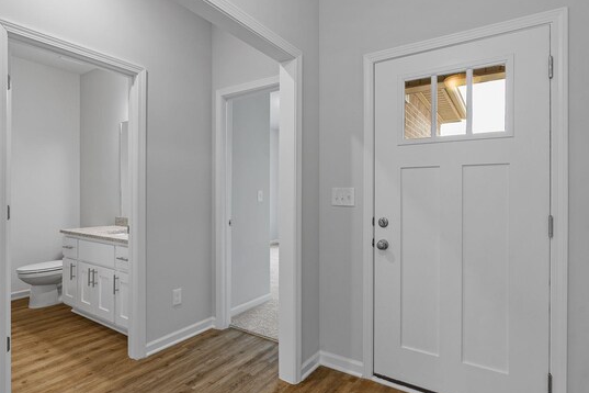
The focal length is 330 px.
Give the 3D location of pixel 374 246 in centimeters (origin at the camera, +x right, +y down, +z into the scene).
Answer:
(51, 32, 212)

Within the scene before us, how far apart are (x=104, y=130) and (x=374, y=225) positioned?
3.53 metres

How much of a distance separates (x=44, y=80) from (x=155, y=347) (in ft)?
11.8

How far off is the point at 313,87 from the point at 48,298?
11.9 ft

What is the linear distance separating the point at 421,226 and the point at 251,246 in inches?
80.6

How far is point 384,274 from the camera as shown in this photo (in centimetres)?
209

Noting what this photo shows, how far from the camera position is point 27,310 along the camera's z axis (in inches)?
139

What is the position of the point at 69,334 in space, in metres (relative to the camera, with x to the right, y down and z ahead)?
(-1.95, 1.19, 2.89)

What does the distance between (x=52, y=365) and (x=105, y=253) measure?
879mm

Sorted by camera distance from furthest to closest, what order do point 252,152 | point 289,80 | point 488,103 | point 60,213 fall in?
point 60,213
point 252,152
point 289,80
point 488,103

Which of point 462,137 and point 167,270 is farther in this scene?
point 167,270

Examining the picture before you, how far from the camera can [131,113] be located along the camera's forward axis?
8.08ft

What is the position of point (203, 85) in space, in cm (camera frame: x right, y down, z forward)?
(-80, -98, 297)

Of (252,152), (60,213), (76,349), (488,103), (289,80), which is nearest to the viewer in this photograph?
(488,103)

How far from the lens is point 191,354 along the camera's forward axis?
2.52m

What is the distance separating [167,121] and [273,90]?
2.91 feet

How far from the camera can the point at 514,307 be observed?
170cm

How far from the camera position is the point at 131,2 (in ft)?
8.04

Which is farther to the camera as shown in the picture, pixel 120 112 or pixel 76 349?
pixel 120 112

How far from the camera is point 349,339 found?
223cm

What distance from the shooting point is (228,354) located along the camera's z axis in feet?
8.25

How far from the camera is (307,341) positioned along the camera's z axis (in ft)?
7.27

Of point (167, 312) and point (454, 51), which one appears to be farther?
point (167, 312)
